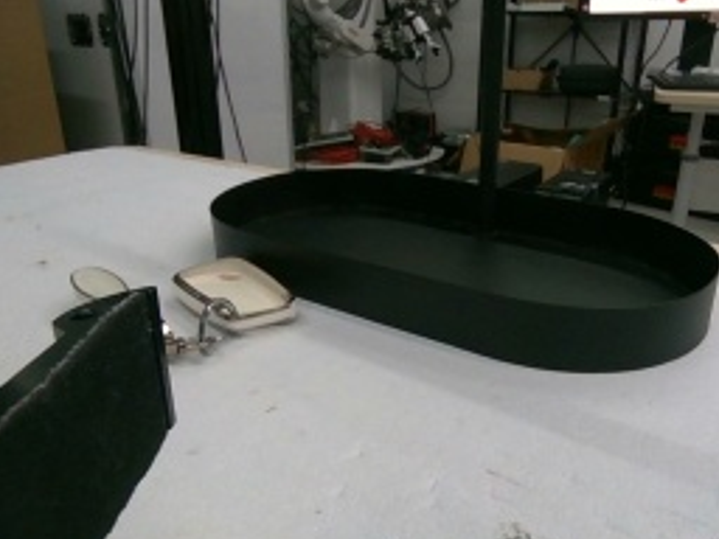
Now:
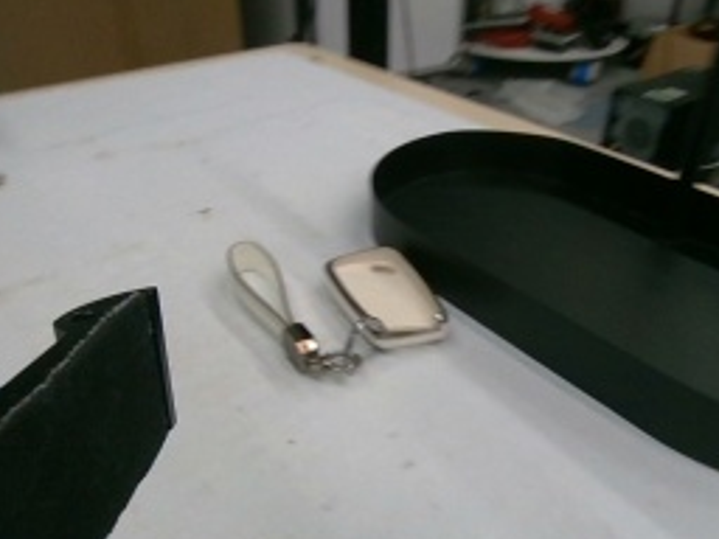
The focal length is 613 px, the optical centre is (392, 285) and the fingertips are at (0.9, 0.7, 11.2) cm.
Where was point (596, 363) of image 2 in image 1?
[432, 306]
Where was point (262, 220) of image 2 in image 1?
[105, 262]
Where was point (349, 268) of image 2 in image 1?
[197, 278]
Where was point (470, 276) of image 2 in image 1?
[318, 265]
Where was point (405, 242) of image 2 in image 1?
[251, 249]
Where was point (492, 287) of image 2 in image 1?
[339, 273]
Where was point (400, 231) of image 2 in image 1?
[245, 238]
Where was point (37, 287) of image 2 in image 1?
out of view
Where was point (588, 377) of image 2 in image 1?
[429, 325]
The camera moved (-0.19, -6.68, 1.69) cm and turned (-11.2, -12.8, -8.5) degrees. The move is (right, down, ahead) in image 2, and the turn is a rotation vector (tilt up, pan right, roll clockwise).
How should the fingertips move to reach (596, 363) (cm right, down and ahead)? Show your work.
Same point in image 1: (432, 306)
Lens distortion: small
Corrected for the turn = (432, 306) rotated by (11.2, 12.8, 8.5) degrees = (581, 200)
Disparity in y = 200 − 363 = -163 px
Pixels from centre = 200 − 285 = -85 px
Depth = (focal length × move down − pixels from centre × move ahead) ÷ disparity = (613 × (-6.68) − (-85) × 1.69) ÷ (-163) = (-4094.84 − (-143.65)) ÷ (-163) = -3951.19 ÷ (-163) = 24.2 cm
Right of the camera = (x − centre x) × depth ÷ focal length = (596 − 392) × 24.2 ÷ 613 = 8.1 cm
Down from the camera = (y − centre y) × depth ÷ focal length = (363 − 285) × 24.2 ÷ 613 = 3.1 cm
Offset = (right, down, depth) − fingertips = (8.1, 3.1, 24.2) − (0.9, 0.7, 11.2) = (7.2, 2.4, 13.0) cm
Would closing now pinch that exact spot? no
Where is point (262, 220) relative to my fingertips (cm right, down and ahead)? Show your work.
Same point in image 1: (105, 262)
Lens distortion: small
Corrected for the turn = (105, 262) rotated by (11.2, 12.8, 8.5) degrees = (267, 115)
Disparity in y = 115 − 220 = -105 px
Pixels from centre = 115 − 285 = -170 px
Depth = (focal length × move down − pixels from centre × move ahead) ÷ disparity = (613 × (-6.68) − (-170) × 1.69) ÷ (-105) = (-4094.84 − (-287.3)) ÷ (-105) = -3807.54 ÷ (-105) = 36.3 cm
Right of the camera = (x − centre x) × depth ÷ focal length = (262 − 392) × 36.3 ÷ 613 = -7.7 cm
Down from the camera = (y − centre y) × depth ÷ focal length = (220 − 285) × 36.3 ÷ 613 = -3.8 cm
Offset = (right, down, depth) − fingertips = (-7.7, -3.8, 36.3) − (0.9, 0.7, 11.2) = (-8.6, -4.5, 25.1) cm
Would closing now pinch that exact spot? no
